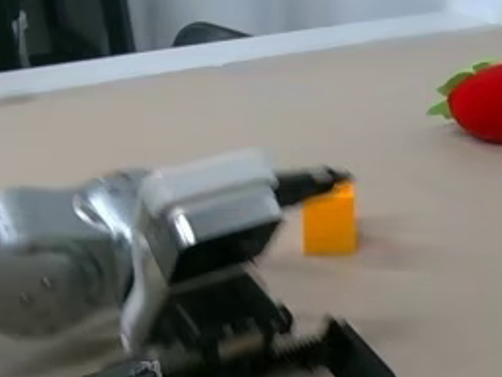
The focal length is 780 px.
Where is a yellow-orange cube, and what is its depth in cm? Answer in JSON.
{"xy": [331, 213], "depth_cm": 43.2}
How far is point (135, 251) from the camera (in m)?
0.275
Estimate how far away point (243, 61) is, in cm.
82.5
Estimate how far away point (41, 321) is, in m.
0.310
